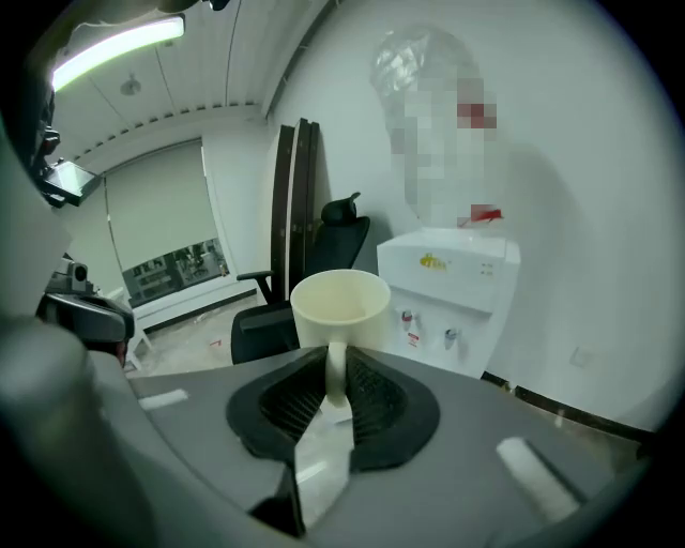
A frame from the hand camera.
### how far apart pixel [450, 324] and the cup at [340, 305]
0.293 m

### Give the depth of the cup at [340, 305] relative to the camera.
0.149 m

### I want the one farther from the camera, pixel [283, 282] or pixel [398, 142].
pixel [283, 282]

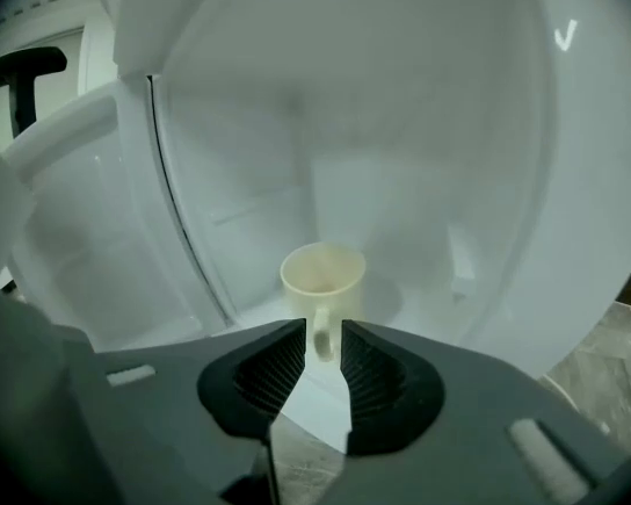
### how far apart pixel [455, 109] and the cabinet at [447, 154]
0.081 m

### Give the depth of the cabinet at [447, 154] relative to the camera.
0.222 m

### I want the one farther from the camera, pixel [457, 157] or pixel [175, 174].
pixel [175, 174]

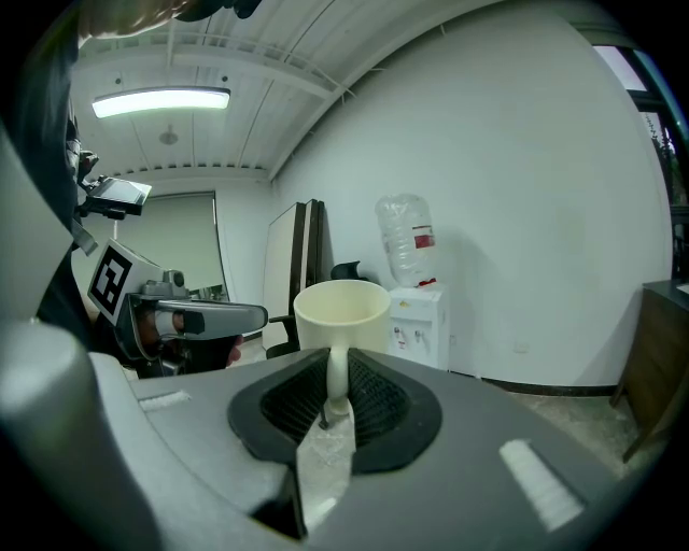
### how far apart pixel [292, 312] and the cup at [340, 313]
1.480 m

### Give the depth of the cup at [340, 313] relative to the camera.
0.147 m

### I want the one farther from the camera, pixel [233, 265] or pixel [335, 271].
pixel [233, 265]

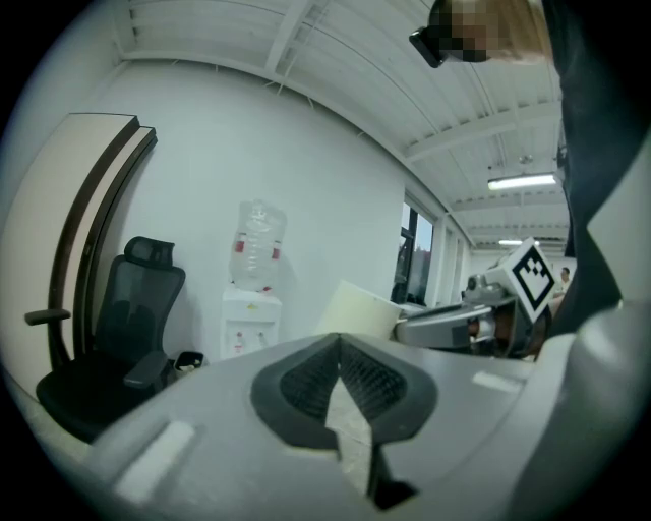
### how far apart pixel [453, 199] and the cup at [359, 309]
3.711 m

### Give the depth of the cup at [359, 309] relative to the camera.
0.145 m

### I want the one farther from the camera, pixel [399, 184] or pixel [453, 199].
pixel [453, 199]

